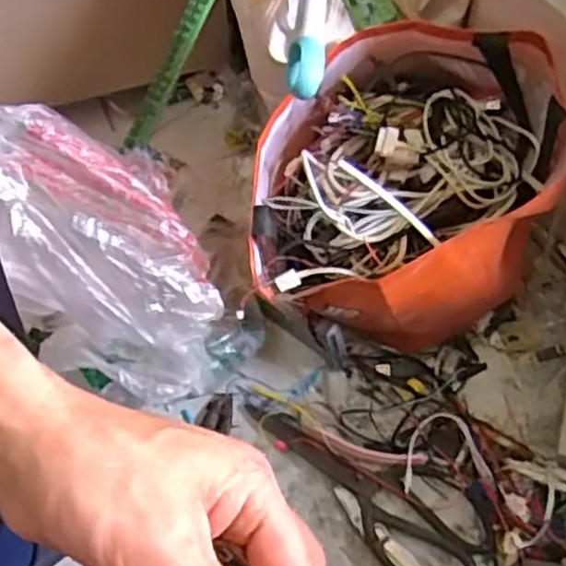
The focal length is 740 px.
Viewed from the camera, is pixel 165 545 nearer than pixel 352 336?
Yes

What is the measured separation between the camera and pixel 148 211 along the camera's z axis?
585mm

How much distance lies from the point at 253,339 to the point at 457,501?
0.251 metres

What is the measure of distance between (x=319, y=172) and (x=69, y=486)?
449 millimetres

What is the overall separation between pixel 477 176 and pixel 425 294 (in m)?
0.125

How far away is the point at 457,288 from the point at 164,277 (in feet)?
0.833

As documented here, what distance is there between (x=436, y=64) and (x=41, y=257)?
400 millimetres

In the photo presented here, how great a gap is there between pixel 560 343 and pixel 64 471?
2.115 feet

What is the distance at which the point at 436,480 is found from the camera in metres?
0.710

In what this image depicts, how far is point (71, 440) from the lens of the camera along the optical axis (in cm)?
25.4

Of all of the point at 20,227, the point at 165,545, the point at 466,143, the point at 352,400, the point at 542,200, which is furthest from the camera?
the point at 352,400

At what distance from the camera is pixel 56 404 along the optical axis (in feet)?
0.865

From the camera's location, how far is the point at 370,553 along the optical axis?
0.691 metres

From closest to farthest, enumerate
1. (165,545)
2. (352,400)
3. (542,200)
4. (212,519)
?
(165,545), (212,519), (542,200), (352,400)

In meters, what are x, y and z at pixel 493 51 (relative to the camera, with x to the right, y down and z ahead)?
(0.180, -0.197, 0.634)

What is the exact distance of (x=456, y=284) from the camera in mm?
629

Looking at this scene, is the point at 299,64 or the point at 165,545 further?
the point at 299,64

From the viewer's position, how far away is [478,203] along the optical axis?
666 mm

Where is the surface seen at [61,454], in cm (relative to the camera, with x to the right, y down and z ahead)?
(-7.6, 5.9, 25.3)

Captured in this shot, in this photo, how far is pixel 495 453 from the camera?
0.719 metres

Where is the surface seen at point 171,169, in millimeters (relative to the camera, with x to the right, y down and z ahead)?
(-103, -105, 686)

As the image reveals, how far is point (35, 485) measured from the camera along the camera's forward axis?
0.255m

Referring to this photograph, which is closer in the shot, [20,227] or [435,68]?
[20,227]
